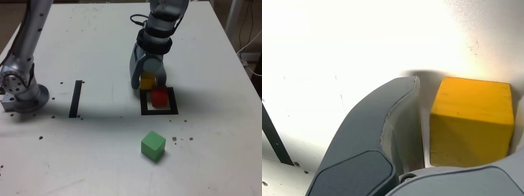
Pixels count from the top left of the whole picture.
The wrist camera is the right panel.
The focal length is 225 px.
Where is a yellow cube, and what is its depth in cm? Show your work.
Pixel: (472, 121)
Opposite edges: (429, 122), (513, 122)
Apparent size = 513 - 429 = 84 px
Physical size ≈ 4.0 cm
Distance = focal length · physical size / apparent size = 225 · 4.0 / 84 = 10.7 cm
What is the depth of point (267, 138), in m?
0.246
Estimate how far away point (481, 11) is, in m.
0.117
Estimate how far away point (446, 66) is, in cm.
14.0
